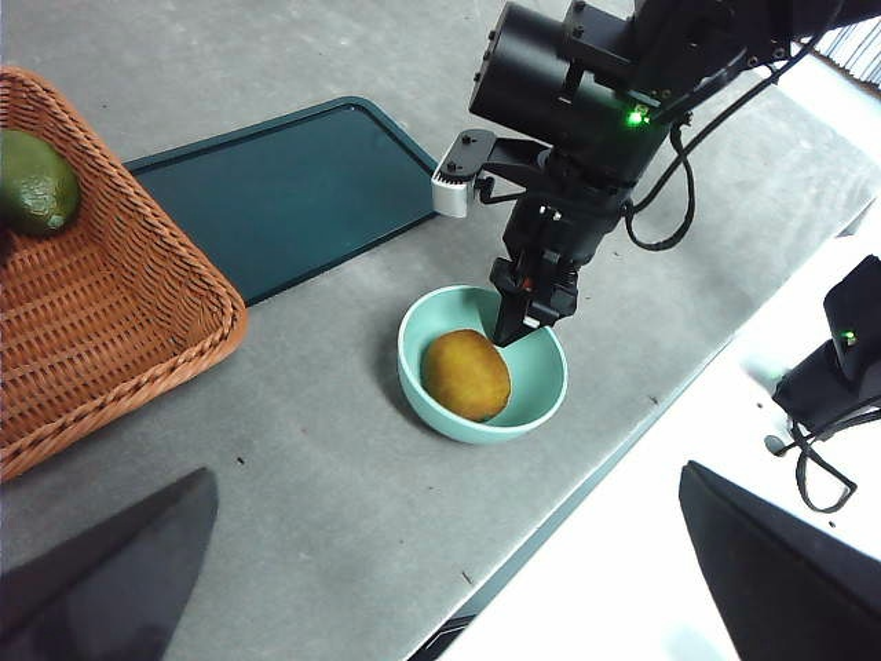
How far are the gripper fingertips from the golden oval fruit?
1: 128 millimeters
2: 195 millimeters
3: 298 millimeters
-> 3
